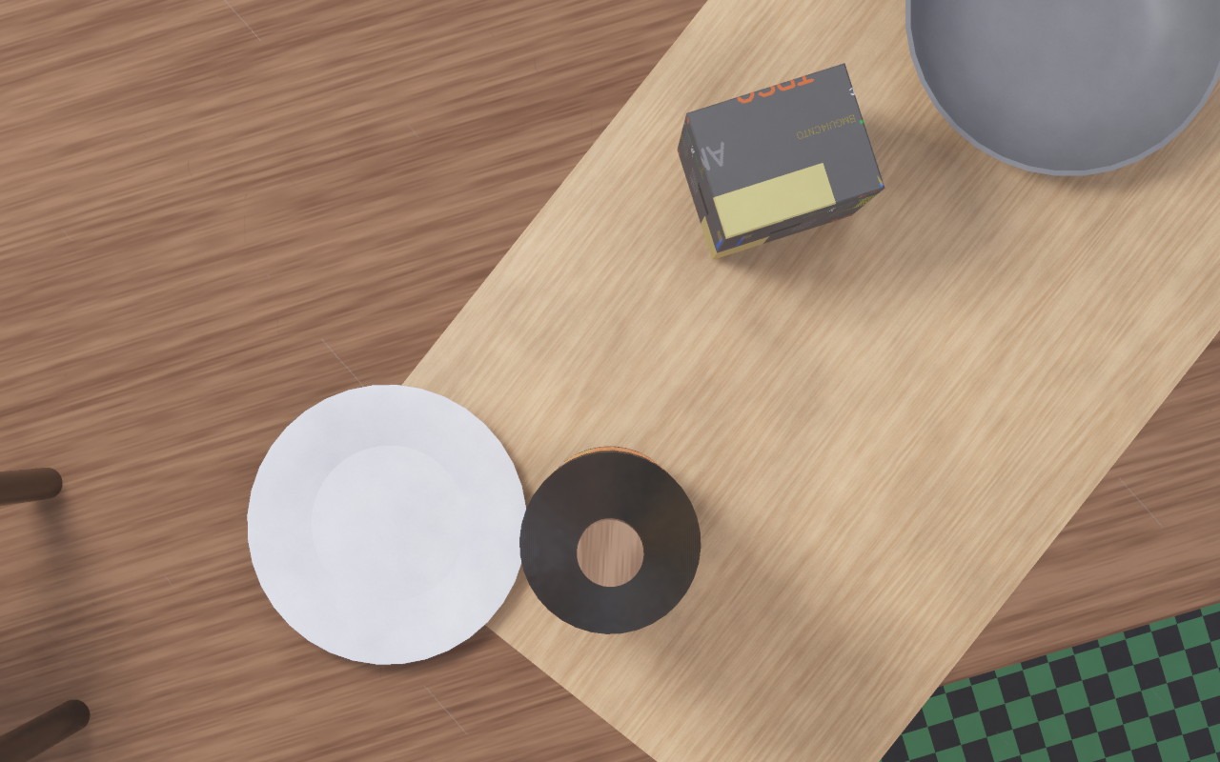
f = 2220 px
Which object has the greater depth, the box seen at (778,161) or the bottle seen at (610,541)?
A. the box
B. the bottle
=> A
Which object has the greater depth, the spot at (687,565) or the spot at (506,559)?
A. the spot at (506,559)
B. the spot at (687,565)
=> A
What's the distance to the plate seen at (386,524) from the camera position?
A. 2.72 m
B. 1.30 m
C. 5.66 m
=> B
